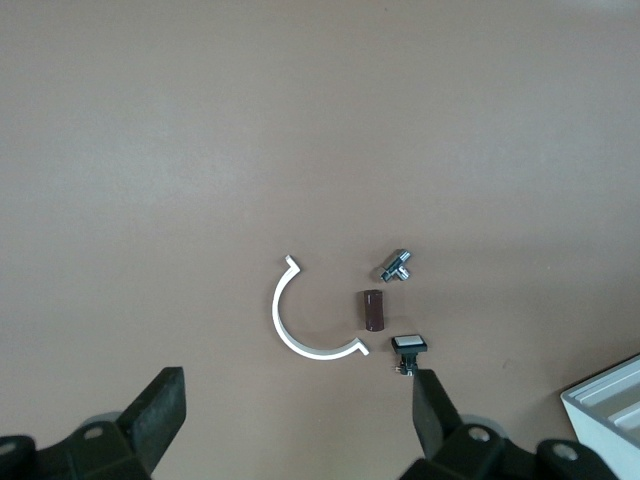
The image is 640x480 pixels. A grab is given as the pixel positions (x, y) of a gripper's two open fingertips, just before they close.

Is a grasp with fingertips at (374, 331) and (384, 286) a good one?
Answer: Yes

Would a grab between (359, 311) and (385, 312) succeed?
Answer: Yes

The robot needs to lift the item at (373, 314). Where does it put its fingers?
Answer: [[358, 310], [386, 307]]

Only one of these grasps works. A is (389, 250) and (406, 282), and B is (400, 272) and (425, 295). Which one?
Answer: A

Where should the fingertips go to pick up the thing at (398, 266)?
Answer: [[385, 256], [410, 280]]

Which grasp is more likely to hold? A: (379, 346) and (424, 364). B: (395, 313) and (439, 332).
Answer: A

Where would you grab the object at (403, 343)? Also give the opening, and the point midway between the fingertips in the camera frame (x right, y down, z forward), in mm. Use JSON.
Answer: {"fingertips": [[384, 356], [431, 340]], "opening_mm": 81, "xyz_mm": [139, 170, 632]}

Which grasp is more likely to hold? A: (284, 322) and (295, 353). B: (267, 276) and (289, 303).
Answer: B

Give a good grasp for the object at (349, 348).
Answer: [[279, 342], [295, 329]]

